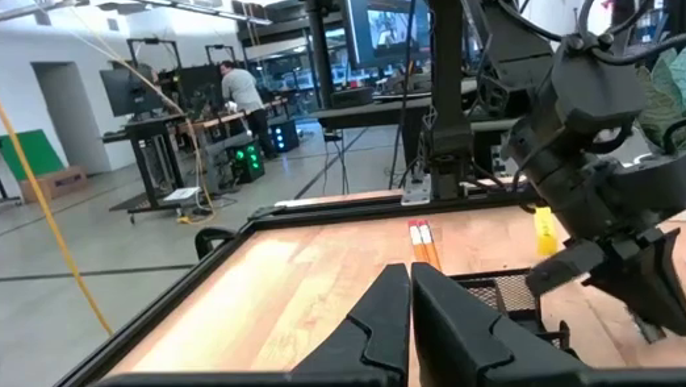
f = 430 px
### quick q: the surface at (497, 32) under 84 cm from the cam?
yes

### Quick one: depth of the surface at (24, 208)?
558 cm

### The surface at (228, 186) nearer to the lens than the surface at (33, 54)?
yes

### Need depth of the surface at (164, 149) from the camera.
441 cm

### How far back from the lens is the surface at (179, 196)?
415 cm

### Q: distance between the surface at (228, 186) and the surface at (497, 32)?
449 cm

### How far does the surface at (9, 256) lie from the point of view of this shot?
389 cm

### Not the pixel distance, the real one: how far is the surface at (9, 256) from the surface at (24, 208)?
205 cm

